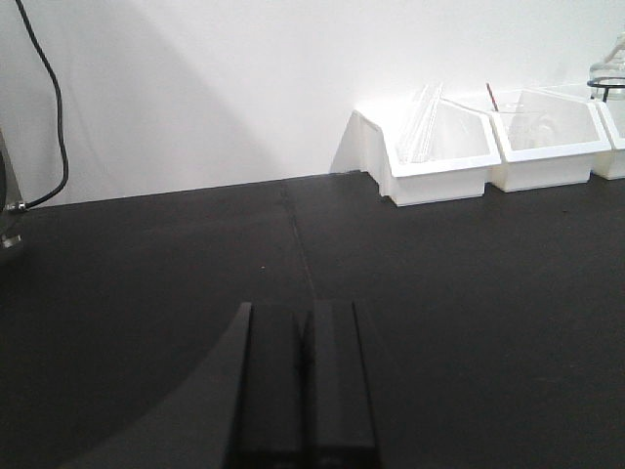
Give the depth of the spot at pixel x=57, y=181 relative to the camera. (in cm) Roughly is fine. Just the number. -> 83
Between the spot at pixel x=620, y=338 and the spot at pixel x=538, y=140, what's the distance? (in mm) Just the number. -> 491
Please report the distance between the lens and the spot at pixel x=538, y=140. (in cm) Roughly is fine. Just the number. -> 81
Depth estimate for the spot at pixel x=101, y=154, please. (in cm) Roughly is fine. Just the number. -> 82
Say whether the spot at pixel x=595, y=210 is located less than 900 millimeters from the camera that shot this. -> Yes
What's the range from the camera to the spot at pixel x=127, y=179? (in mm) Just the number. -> 841
